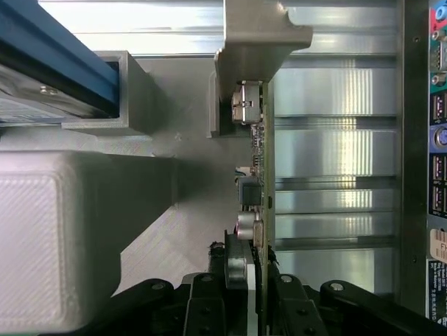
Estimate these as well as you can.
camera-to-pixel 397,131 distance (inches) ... 7
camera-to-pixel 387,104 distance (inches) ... 7
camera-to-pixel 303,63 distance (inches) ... 7
